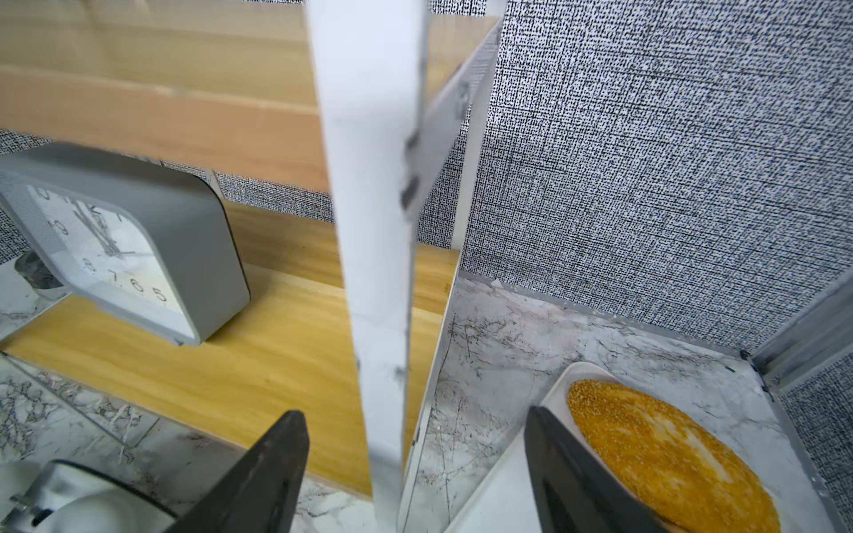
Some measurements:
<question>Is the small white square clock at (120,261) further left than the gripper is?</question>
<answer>yes</answer>
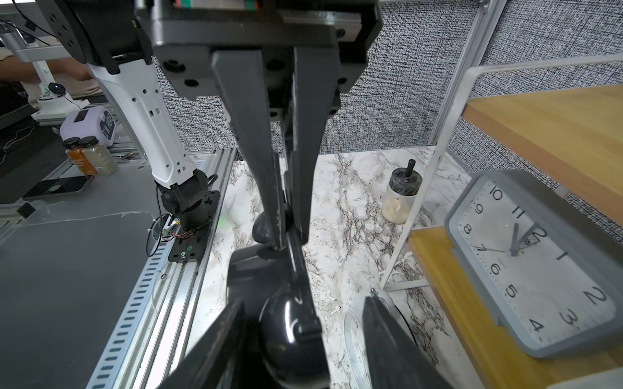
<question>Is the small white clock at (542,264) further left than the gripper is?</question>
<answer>no</answer>
